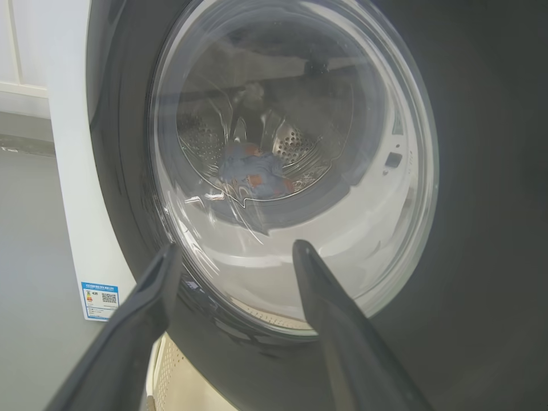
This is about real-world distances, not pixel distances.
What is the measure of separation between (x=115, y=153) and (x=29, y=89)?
0.950 metres

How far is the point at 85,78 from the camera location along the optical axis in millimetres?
277

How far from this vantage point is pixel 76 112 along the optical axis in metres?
0.322

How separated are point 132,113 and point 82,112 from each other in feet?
0.260

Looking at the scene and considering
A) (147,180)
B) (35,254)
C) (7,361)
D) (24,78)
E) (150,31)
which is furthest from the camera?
(24,78)

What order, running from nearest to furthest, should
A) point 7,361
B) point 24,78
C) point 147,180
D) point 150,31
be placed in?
point 150,31 < point 147,180 < point 7,361 < point 24,78

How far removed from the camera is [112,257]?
44.7 cm

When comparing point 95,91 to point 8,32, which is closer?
point 95,91

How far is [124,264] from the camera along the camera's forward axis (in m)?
0.458

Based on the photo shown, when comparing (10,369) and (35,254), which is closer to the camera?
(10,369)

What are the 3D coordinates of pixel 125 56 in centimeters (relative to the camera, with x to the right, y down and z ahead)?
(-15.2, -15.4, 26.7)

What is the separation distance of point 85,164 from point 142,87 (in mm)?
151

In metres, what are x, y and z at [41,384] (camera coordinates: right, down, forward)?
(-0.393, 0.307, 0.427)

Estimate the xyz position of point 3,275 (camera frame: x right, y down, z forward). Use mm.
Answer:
(-614, 161, 562)

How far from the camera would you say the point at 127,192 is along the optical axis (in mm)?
344

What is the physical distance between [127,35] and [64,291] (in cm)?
57.9

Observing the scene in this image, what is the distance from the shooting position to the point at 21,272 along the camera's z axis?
0.583 meters

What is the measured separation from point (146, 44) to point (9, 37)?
3.183 feet

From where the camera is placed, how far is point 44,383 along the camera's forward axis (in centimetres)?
43.0

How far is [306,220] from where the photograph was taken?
0.456 meters

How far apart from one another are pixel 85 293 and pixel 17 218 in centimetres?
45.3

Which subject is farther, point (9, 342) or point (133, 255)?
point (9, 342)

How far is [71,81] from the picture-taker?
30.2cm
